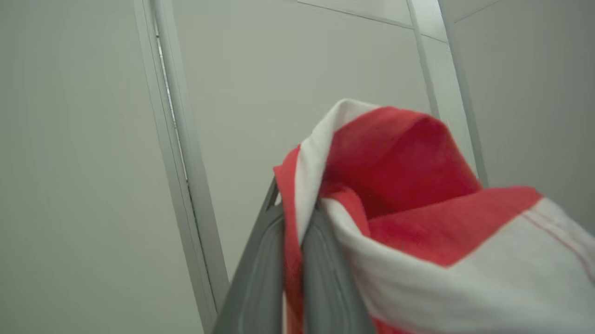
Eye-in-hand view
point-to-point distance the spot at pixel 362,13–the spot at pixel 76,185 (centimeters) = 84.4
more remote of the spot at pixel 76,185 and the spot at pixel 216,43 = spot at pixel 216,43
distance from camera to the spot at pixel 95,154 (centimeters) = 36.5
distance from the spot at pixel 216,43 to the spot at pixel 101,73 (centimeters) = 21.5
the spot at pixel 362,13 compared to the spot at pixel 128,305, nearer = spot at pixel 128,305
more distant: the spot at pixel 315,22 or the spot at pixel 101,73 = spot at pixel 315,22
